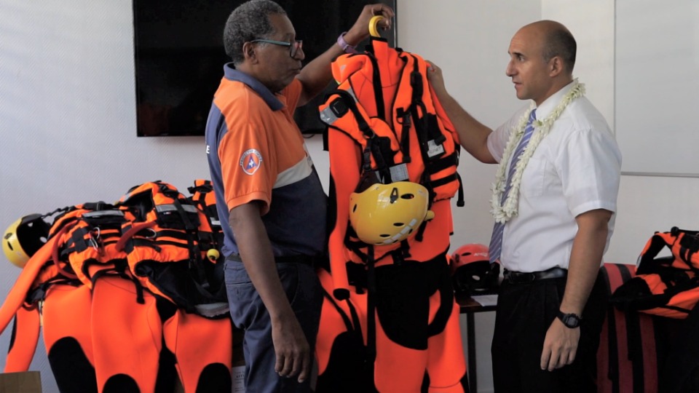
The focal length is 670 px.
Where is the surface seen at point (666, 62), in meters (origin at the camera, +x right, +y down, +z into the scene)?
(1.27, -0.54, 2.66)

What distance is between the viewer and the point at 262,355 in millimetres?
1645

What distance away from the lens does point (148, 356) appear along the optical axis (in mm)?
2271

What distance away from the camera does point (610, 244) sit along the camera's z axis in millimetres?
3084

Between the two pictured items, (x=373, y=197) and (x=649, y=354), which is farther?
(x=649, y=354)

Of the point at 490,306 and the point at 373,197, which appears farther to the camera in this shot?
the point at 490,306

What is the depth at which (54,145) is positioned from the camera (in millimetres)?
2869

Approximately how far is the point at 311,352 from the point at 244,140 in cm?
57

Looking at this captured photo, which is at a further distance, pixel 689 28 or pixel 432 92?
pixel 689 28

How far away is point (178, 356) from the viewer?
2287mm

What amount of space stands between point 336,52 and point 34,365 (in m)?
1.93

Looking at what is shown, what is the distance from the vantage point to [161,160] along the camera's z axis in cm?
300

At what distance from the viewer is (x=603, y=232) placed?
1.69m

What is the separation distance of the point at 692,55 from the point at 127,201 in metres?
2.23

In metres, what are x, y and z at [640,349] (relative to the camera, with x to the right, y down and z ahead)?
(1.04, 0.55, 2.38)

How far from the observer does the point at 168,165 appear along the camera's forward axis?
9.88 ft

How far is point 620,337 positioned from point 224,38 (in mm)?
1740

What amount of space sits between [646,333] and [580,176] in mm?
1020

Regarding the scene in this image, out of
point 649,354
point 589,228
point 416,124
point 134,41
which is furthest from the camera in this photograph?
point 134,41

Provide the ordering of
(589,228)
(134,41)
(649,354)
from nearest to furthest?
(589,228) < (649,354) < (134,41)

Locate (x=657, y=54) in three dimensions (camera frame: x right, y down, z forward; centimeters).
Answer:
(125, -57, 271)

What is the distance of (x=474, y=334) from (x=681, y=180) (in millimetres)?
1078

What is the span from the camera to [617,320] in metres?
2.41
